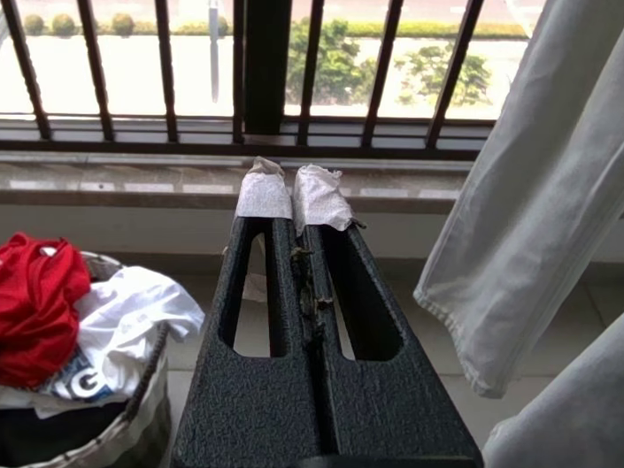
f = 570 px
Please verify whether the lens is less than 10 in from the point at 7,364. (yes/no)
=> No
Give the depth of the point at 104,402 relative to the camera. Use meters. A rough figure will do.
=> 0.65 m
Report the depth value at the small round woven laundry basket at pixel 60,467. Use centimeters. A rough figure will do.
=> 61 cm
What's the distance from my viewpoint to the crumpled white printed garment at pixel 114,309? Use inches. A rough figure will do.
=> 28 in
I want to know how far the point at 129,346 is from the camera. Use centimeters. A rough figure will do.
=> 67 cm
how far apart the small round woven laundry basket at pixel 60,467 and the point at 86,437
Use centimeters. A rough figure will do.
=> 4 cm
